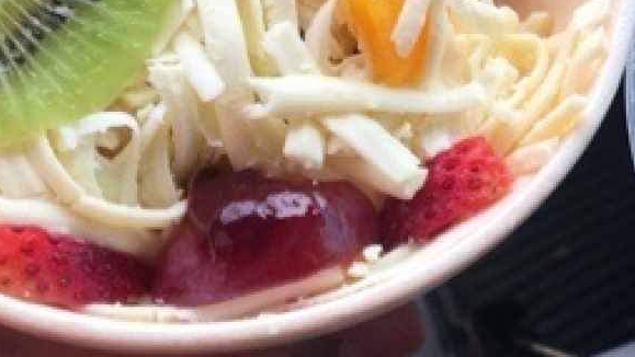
- depth of point column 500, row 69
In mm, please.
- About 360 mm
- What depth does the camera see the red grape @ column 260, row 235 at, in mm?
- About 338 mm
- distance from camera to point column 1, row 250, in mm?
- About 331 mm
